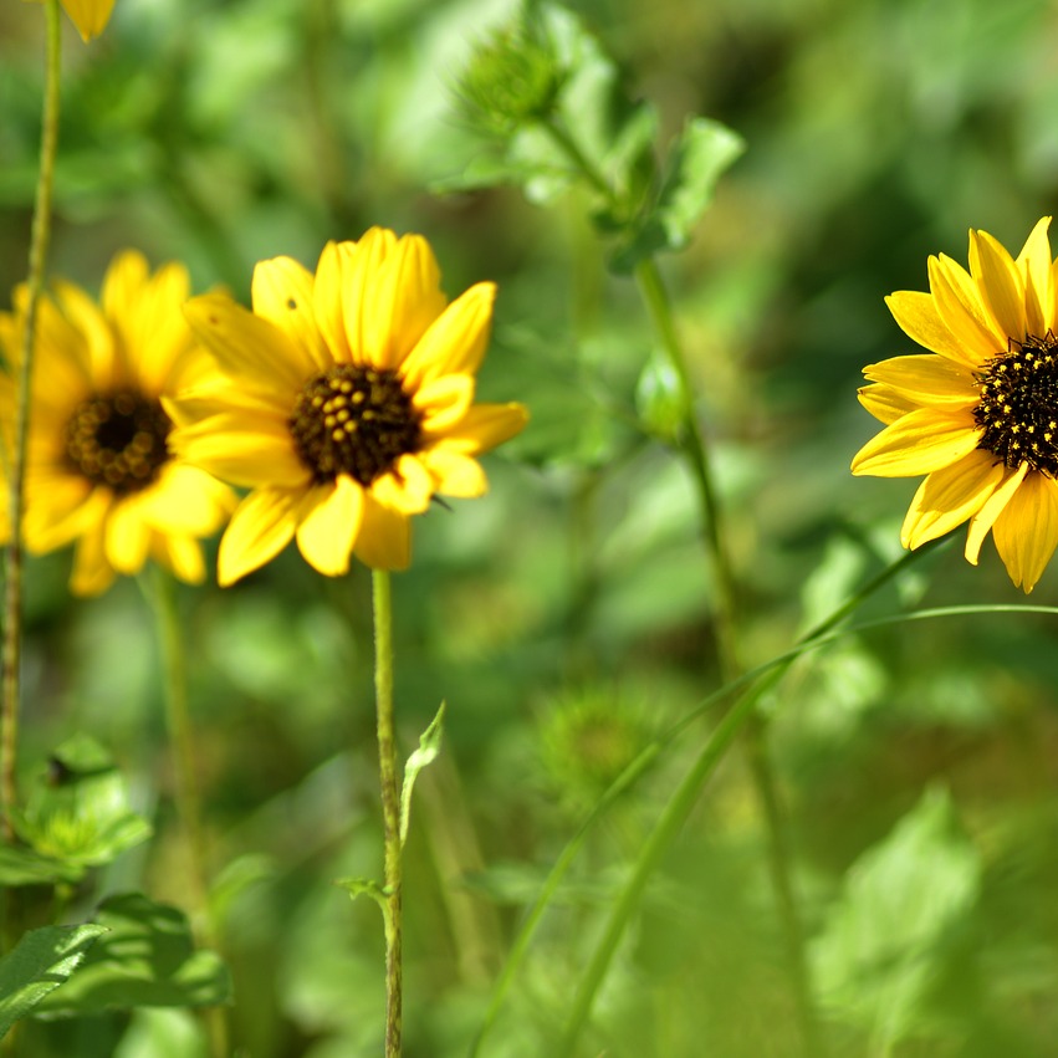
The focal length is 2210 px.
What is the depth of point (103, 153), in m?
0.587
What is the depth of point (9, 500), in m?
0.440
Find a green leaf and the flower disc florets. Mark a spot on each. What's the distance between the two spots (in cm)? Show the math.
Green leaf: pixel (898, 920), depth ≈ 49.6 cm
Flower disc florets: pixel (1043, 404), depth ≈ 37.8 cm
Offset in the image plane ≈ 11.1 cm
Depth offset = 49.6 - 37.8 = 11.8 cm
Straight-line distance = sqrt(offset in the image plane^2 + depth offset^2) = sqrt(11.1^2 + 11.8^2) = 16.2 cm
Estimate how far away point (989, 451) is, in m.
0.381
